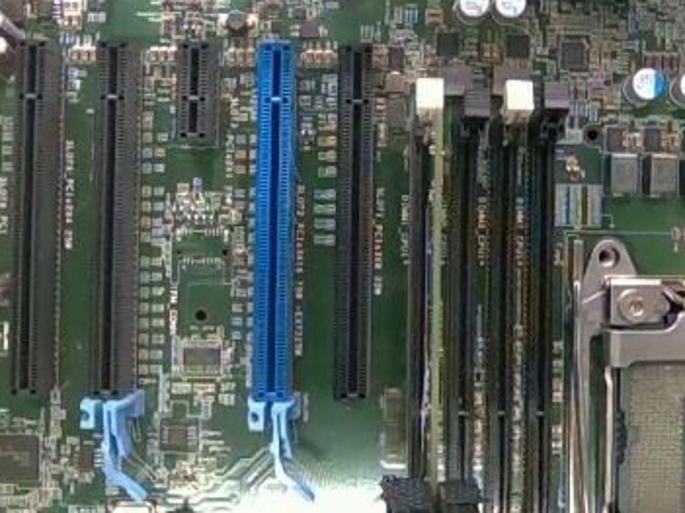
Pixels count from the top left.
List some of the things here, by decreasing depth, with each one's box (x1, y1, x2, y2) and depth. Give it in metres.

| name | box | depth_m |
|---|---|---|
| black PCIe slot | [334, 45, 375, 398] | 0.201 |
| cylindrical capacitor | [623, 66, 665, 107] | 0.200 |
| black PCIe slot | [92, 43, 141, 394] | 0.200 |
| black PCIe slot | [10, 41, 62, 396] | 0.197 |

